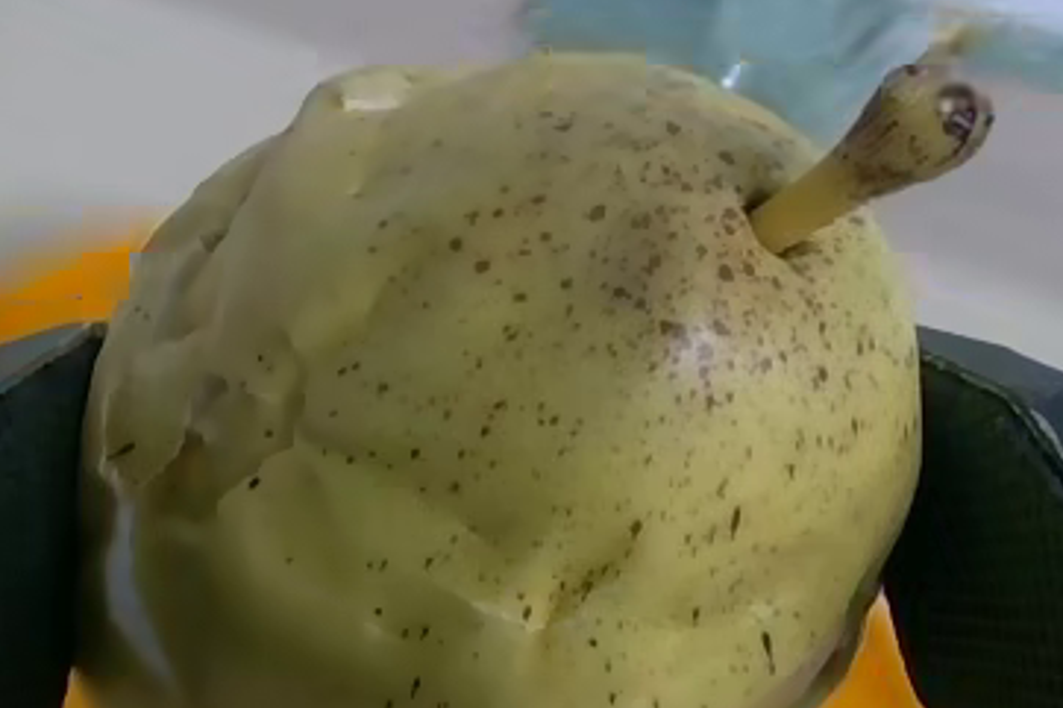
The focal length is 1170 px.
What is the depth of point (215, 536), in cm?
7.0
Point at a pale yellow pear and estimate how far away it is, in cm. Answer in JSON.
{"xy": [494, 474], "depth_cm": 6.5}
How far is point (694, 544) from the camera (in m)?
0.066
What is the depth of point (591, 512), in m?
0.064
